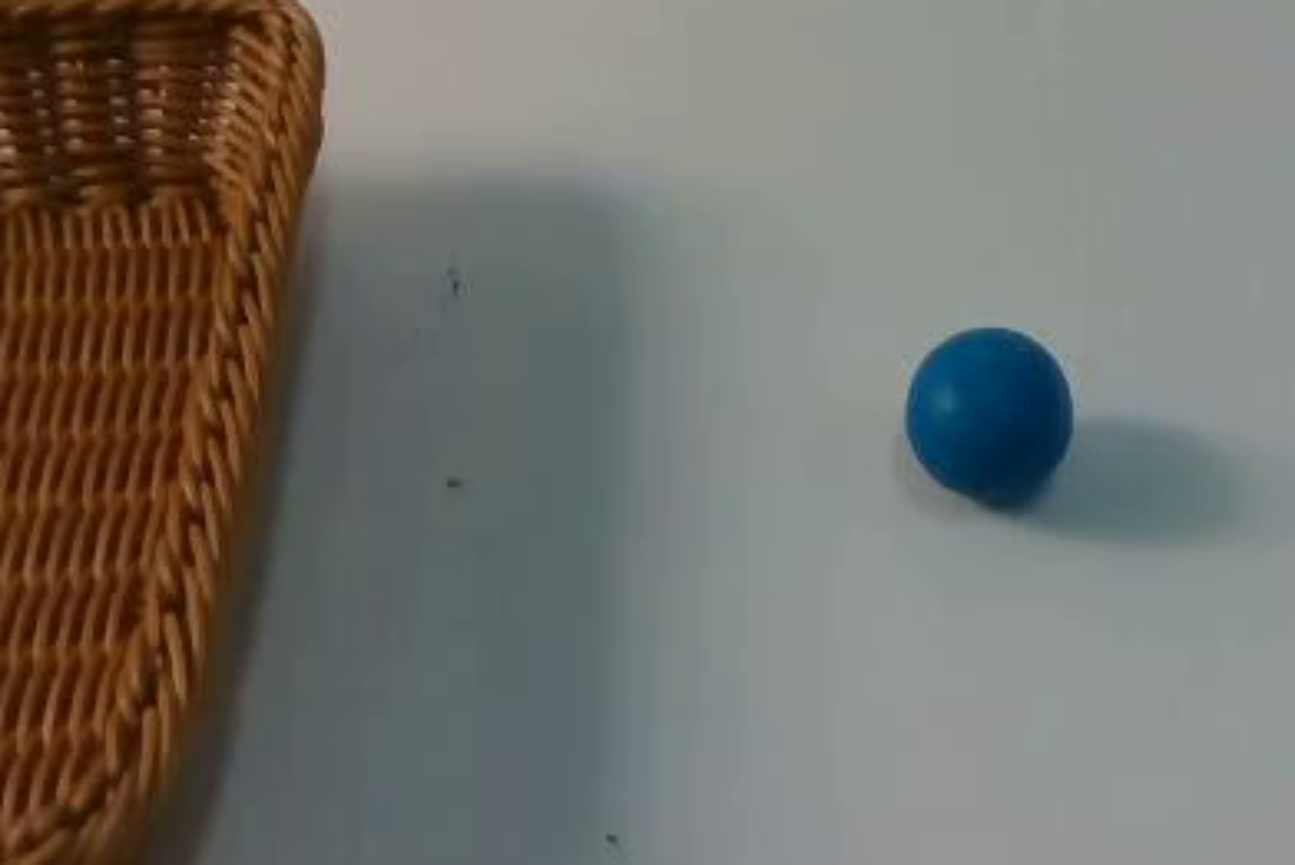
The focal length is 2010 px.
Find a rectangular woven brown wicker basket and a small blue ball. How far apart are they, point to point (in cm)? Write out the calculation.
Rectangular woven brown wicker basket: at (18, 409), depth ≈ 53.2 cm
Small blue ball: at (985, 409), depth ≈ 49.2 cm
Difference in the image plane ≈ 25.0 cm
Depth difference = 53.2 − 49.2 = 4.0 cm
Distance = √(difference in the image plane² + depth difference²) = √(25.0² + 4.0²) = 25.3 cm
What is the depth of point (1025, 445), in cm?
49.5
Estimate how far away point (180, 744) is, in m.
0.43
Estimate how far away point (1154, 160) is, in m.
0.61
